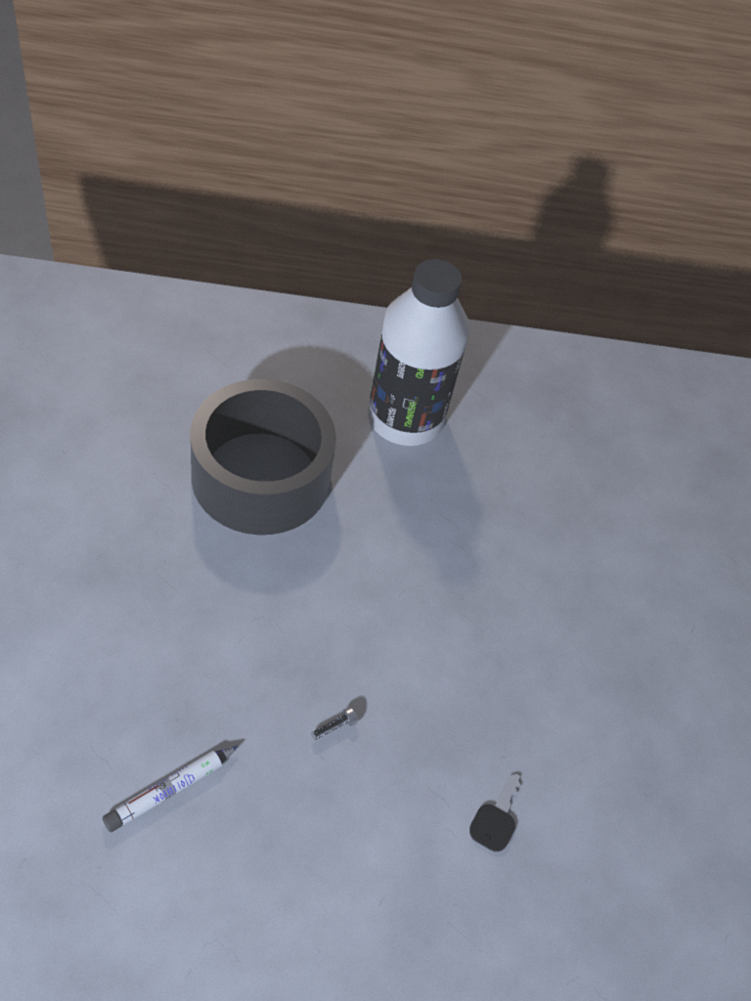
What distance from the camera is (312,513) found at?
0.739m

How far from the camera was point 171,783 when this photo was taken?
0.618m

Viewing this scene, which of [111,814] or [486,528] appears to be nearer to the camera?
[111,814]

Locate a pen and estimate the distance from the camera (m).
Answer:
(165, 789), 0.616 m

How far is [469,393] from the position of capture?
0.825 meters

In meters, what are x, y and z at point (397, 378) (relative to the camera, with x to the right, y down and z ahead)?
(0.015, -0.082, 0.736)

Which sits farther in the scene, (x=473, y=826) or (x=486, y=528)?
(x=486, y=528)

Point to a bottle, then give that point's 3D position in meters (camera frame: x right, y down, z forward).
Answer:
(419, 357), at (0.029, -0.093, 0.712)

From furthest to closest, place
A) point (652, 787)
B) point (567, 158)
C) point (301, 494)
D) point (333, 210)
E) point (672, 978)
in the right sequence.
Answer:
point (333, 210) → point (567, 158) → point (301, 494) → point (652, 787) → point (672, 978)

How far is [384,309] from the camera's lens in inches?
34.00

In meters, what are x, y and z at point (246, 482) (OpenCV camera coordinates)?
(-0.082, -0.011, 0.695)

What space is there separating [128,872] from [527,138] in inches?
31.98

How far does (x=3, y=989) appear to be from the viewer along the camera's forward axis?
1.829 feet

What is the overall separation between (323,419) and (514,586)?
0.169 m

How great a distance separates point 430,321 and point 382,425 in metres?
0.106

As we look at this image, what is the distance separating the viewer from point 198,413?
722 mm

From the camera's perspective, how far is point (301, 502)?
71.5 centimetres

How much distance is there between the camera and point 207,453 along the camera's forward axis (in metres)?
0.704

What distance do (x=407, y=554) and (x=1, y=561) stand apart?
26.2 centimetres
